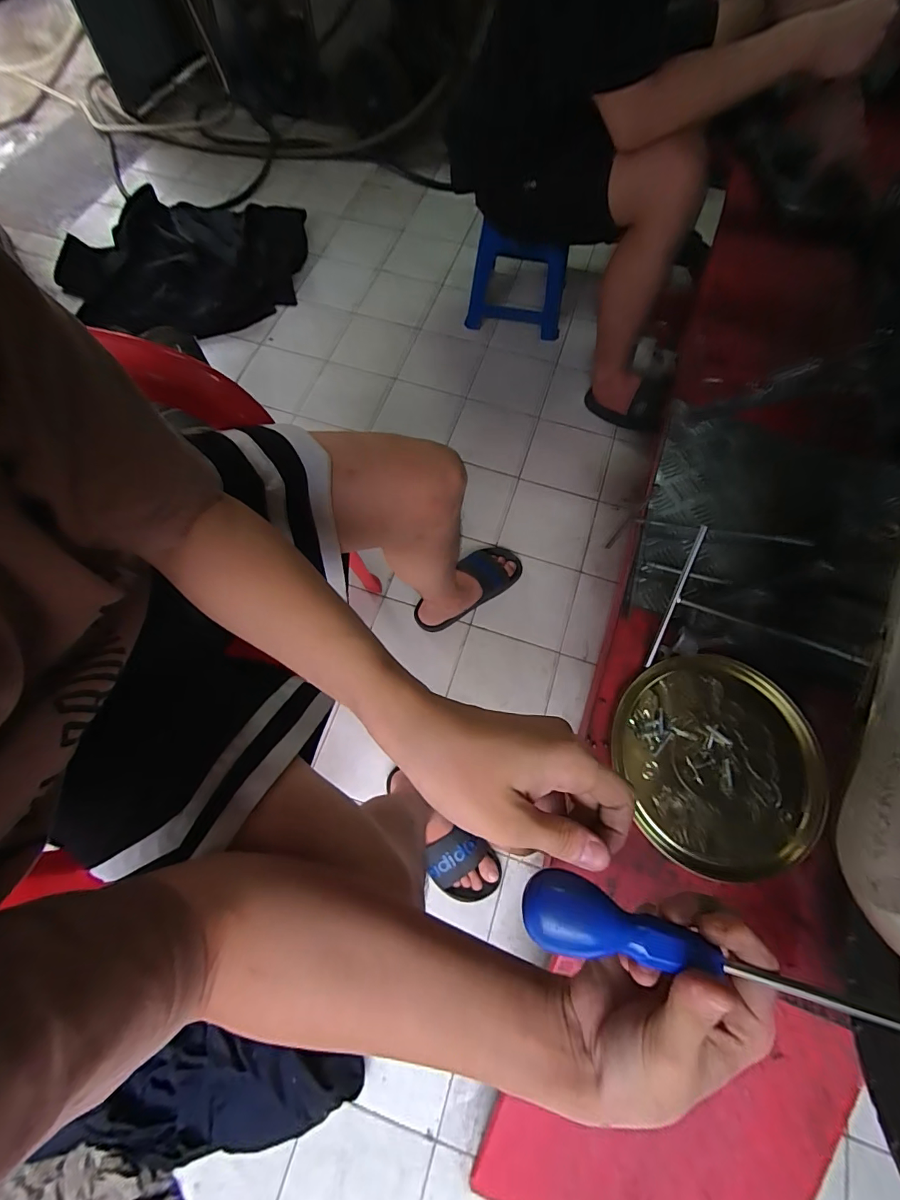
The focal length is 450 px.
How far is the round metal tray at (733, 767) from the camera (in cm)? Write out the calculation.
Edges: (716, 655), (716, 880)
Physical size: about 28.0 cm
Apparent size = 880 - 655 = 225 px
Depth = focal length * physical size / apparent size = 450 * 28.0 / 225 = 56.0 cm
